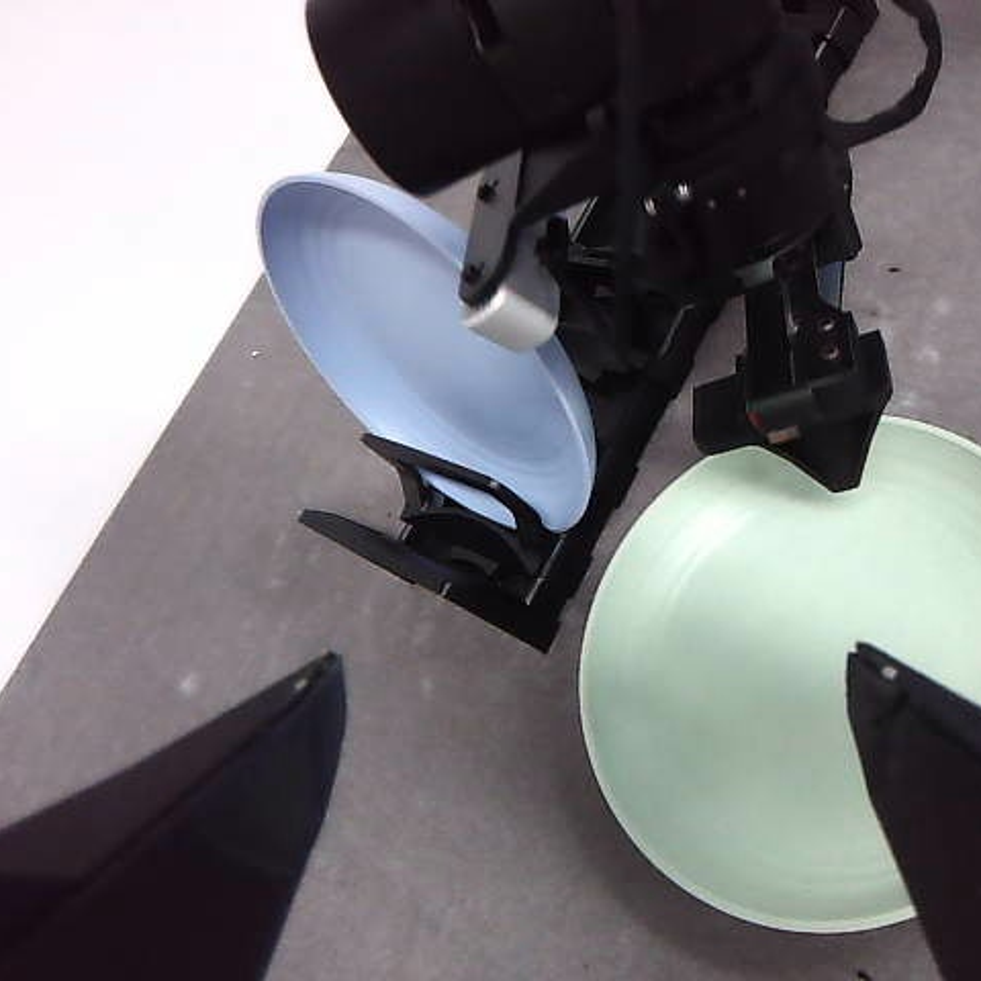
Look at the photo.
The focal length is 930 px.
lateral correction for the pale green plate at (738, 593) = right
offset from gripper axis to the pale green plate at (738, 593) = 2.4in to the right / 4.3in down
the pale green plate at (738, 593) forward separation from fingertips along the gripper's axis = 9.6in
